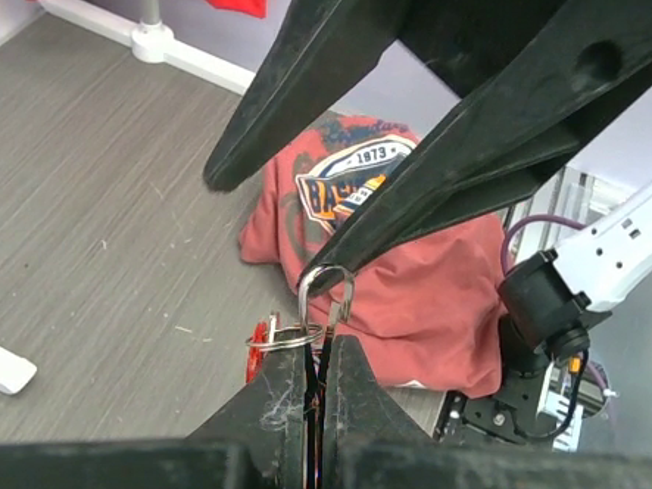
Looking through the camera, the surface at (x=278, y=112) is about 13.7 centimeters away.
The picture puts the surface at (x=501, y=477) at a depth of 3.3 centimeters.
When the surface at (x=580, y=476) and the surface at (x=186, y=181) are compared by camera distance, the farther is the surface at (x=186, y=181).
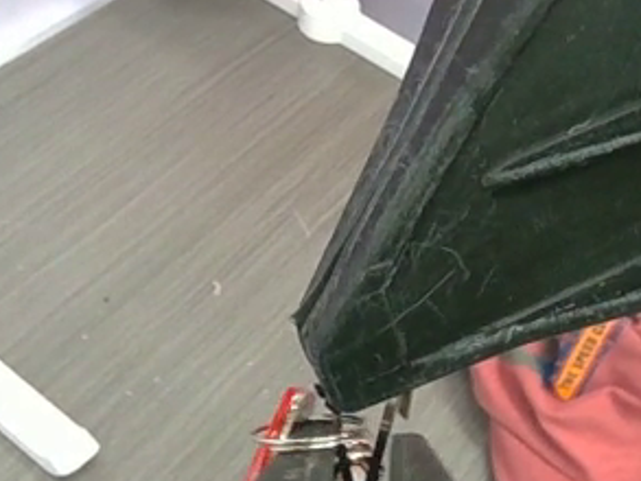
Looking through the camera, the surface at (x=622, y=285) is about 12.0 centimeters away.
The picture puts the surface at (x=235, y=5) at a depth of 87.5 centimeters.
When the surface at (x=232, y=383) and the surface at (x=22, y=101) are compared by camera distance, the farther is the surface at (x=22, y=101).
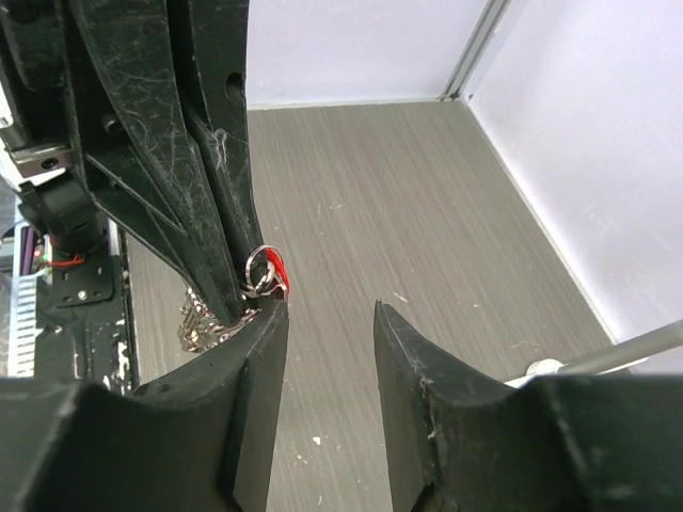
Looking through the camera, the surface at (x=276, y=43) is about 74.9 centimeters away.
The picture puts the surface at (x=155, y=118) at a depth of 11.8 centimeters.
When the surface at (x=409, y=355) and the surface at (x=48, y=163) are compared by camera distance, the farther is the surface at (x=48, y=163).
